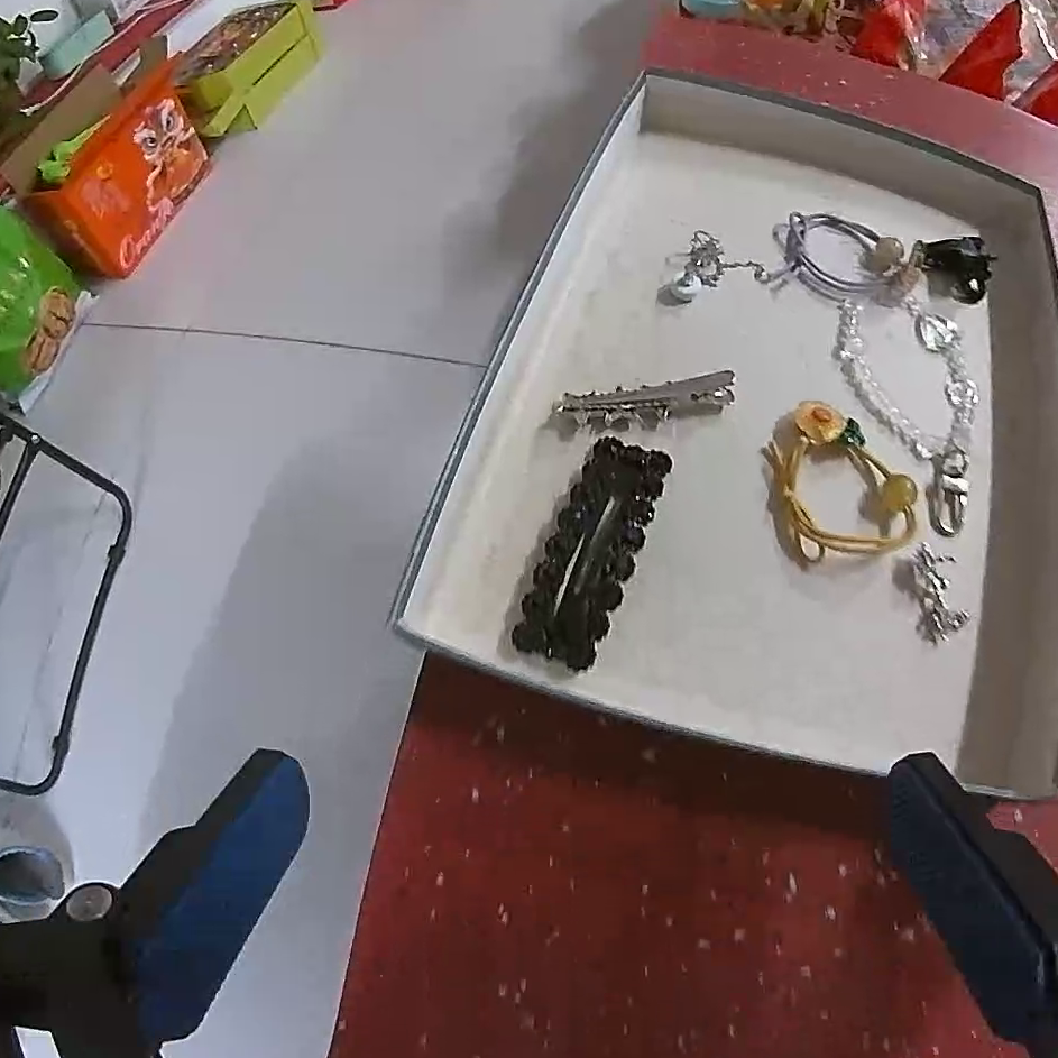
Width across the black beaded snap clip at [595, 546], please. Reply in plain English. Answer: I'd say 32 mm.
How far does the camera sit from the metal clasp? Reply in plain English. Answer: It's 234 mm away.
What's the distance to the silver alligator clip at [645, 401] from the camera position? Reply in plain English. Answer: The silver alligator clip at [645, 401] sits about 240 mm away.
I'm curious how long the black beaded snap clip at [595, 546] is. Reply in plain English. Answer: I make the black beaded snap clip at [595, 546] about 80 mm.
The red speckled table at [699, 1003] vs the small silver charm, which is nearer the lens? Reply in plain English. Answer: Pretty sure it's the red speckled table.
